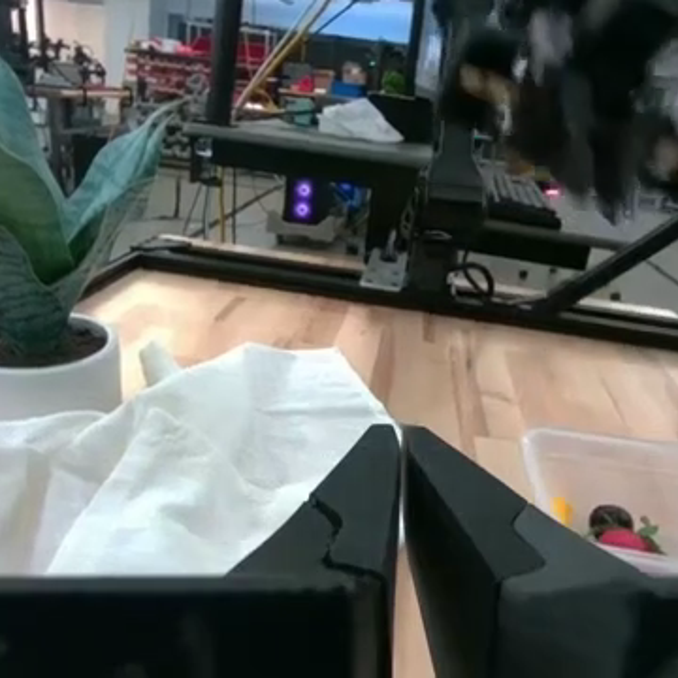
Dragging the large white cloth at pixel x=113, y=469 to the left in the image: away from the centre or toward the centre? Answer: away from the centre
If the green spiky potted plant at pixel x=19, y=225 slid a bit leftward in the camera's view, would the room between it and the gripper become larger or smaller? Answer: larger
